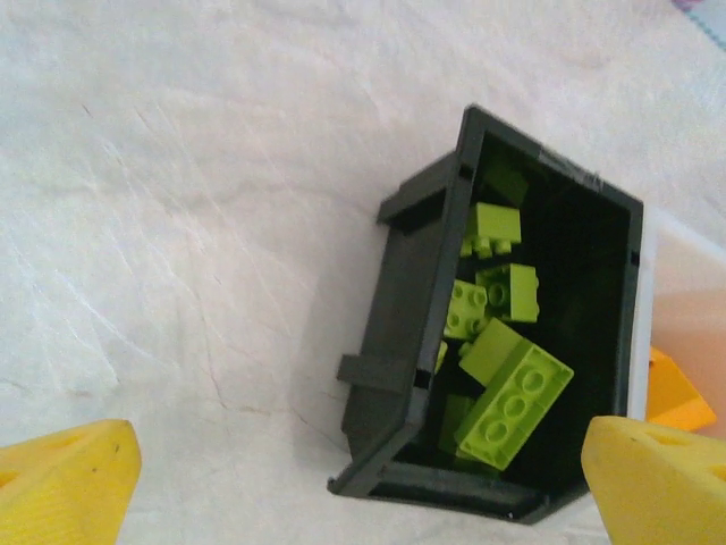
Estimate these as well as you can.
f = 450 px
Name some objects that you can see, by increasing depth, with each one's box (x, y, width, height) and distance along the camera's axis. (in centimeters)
- green toy brick: [455, 339, 119, 131]; 22.3 cm
- green toy brick: [458, 319, 66, 67]; 23.3 cm
- green toy brick: [438, 395, 38, 65]; 24.0 cm
- green toy brick: [444, 280, 43, 61]; 24.7 cm
- green toy brick: [475, 265, 64, 57]; 25.0 cm
- green toy brick: [461, 203, 61, 56]; 25.3 cm
- black plastic bin: [328, 107, 315, 416]; 25.9 cm
- orange toy brick: [647, 347, 70, 84]; 26.4 cm
- translucent plastic container: [649, 210, 77, 229]; 30.7 cm

